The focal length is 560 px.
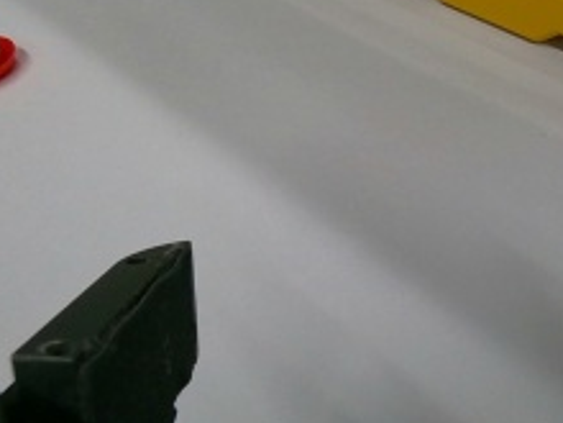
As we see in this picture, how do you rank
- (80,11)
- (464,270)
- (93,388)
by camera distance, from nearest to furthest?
(93,388)
(464,270)
(80,11)

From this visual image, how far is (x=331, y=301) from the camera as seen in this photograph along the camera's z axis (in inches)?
6.30

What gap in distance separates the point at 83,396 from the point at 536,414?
11.2 cm

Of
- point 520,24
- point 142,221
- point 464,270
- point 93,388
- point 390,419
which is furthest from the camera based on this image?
point 520,24

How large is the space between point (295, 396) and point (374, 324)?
2.9 centimetres

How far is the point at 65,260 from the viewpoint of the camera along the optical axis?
0.19m

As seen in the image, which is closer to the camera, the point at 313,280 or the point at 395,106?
the point at 313,280

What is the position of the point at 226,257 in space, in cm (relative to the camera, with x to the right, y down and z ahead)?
(-1.7, 1.4, 17.6)

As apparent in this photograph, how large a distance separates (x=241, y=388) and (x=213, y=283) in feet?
0.12

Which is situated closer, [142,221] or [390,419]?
[390,419]

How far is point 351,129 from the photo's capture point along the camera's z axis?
7.86 inches

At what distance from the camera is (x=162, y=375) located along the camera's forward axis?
0.08 meters

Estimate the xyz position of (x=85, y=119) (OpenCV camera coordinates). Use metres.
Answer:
(-0.075, -0.036, 0.228)

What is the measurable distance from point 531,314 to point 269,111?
118 mm

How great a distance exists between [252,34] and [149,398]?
193 mm

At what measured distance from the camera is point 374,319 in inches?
6.07

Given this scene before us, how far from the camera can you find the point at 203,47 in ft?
0.80

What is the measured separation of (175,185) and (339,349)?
3.32 inches

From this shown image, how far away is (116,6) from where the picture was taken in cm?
27.3

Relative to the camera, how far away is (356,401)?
141 mm

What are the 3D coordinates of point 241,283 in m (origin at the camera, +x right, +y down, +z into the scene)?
(-0.011, 0.022, 0.170)

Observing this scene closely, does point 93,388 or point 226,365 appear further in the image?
point 226,365

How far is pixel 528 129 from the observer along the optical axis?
0.608 ft
